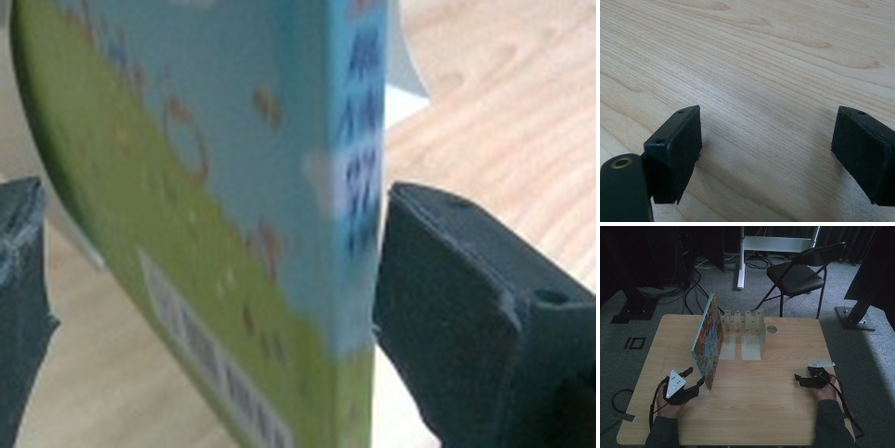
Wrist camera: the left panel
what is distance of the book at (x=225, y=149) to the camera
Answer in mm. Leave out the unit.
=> 123
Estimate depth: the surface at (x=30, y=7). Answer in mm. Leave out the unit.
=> 190
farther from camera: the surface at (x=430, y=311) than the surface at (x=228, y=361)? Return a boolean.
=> false
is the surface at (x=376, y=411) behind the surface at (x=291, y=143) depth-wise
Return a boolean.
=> true
